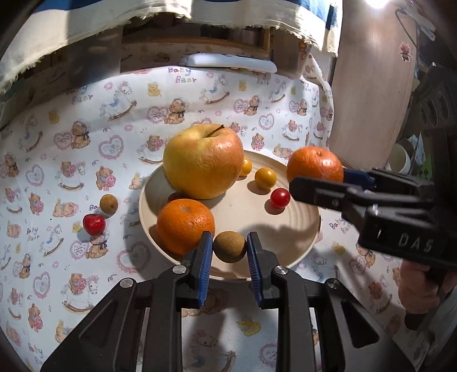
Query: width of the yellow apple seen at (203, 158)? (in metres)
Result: 0.080
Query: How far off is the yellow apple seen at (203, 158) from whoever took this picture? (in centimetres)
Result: 15.1
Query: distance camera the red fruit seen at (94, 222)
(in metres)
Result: 0.138
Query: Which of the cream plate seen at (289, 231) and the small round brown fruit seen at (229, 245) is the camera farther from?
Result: cream plate
